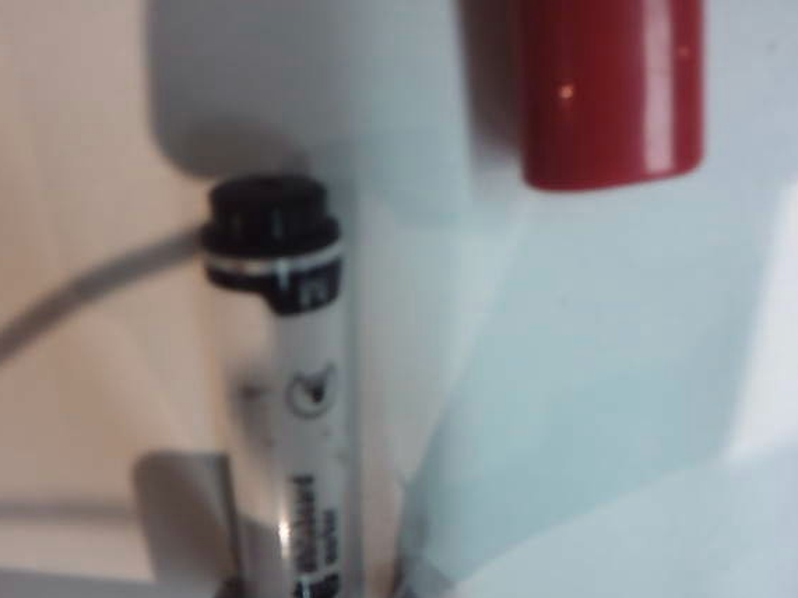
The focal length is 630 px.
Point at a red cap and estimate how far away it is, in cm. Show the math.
Position in the image: (608, 92)
Edge pixels: (520, 95), (703, 95)
Size in the image = 703 - 520 = 183 px
Physical size ≈ 1.6 cm
Depth = focal length · physical size / size in the image = 630 · 1.6 / 183 = 5.5 cm
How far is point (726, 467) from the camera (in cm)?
8.4
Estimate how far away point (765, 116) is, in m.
0.065
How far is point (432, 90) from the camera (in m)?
0.068
